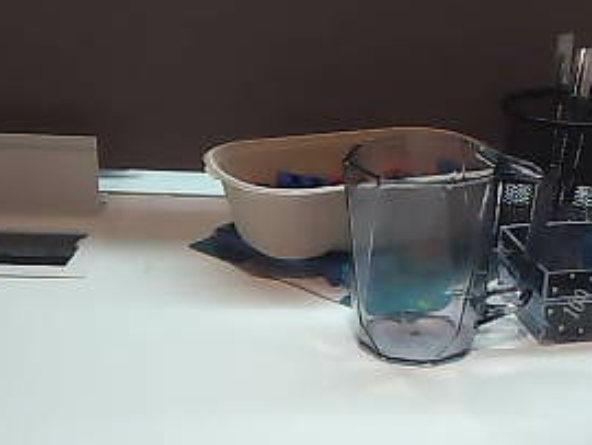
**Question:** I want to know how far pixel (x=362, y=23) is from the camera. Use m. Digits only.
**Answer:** 0.690

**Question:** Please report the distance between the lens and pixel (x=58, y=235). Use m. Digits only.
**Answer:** 0.685

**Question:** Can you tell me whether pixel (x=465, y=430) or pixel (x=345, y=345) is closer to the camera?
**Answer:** pixel (x=465, y=430)

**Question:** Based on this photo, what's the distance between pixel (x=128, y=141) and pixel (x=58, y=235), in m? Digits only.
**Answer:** 0.094

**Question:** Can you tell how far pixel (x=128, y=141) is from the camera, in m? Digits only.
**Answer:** 0.740

